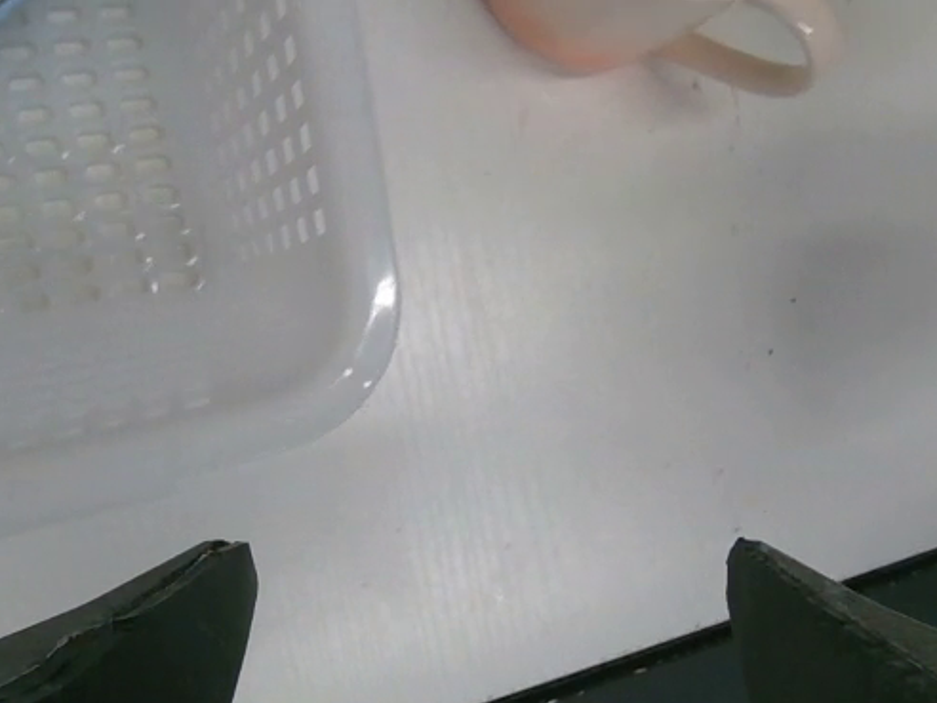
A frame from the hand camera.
- How far sideways must you move the gripper to be aligned with the translucent white perforated plastic tray at 37,263 in meters? Answer in JSON. Positive means right.
- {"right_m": -0.14}
- My fingers vs the pink ceramic mug at 593,31: how far apart, left to right in meters? Answer in JSON. Positive means right.
- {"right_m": 0.04}
- Approach-axis distance from fingertips to the pink ceramic mug at 593,31, please. (Unit: meters) Answer in JSON.
- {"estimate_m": 0.21}
- I need the approach-axis distance from the fingertips to the translucent white perforated plastic tray at 37,263. (Unit: meters) Answer in JSON.
- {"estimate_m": 0.15}
